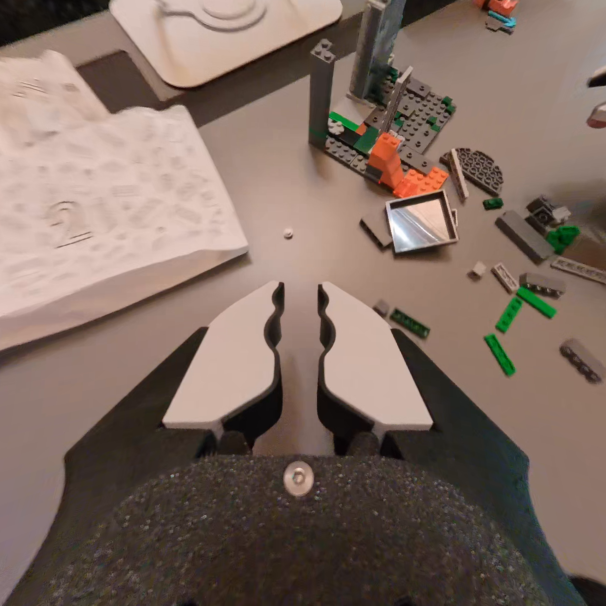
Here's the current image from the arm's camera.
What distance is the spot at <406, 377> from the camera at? 0.075 meters
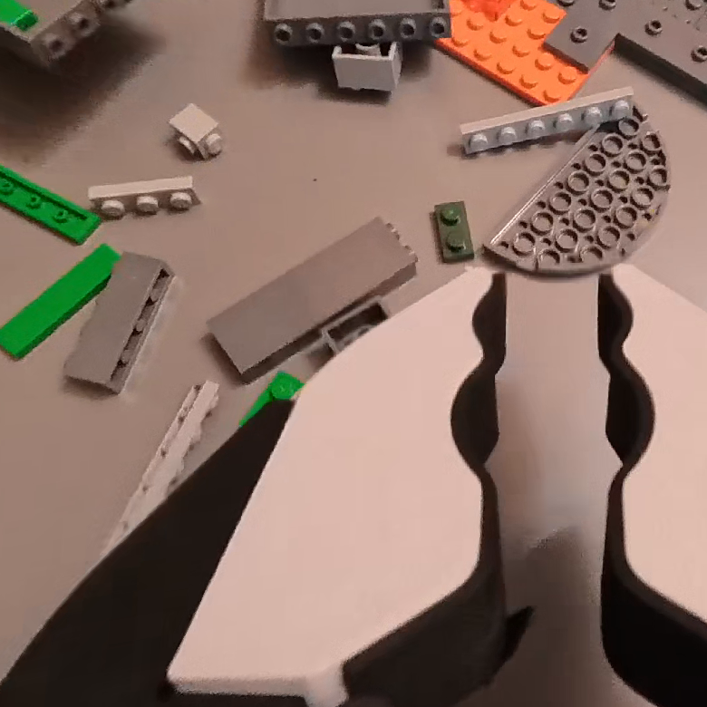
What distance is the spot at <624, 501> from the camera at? 0.075 meters
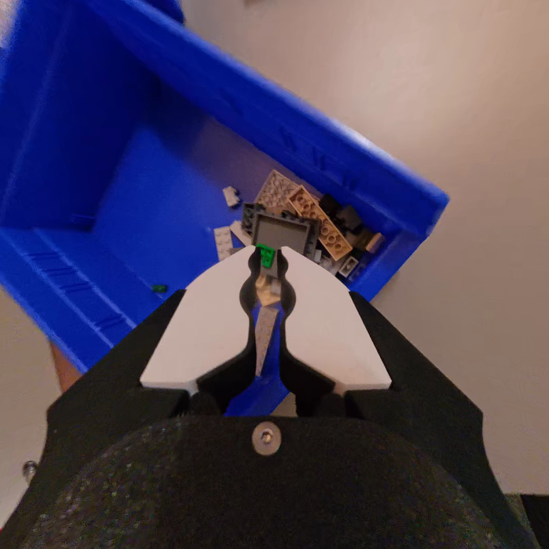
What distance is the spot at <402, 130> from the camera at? 0.191 meters
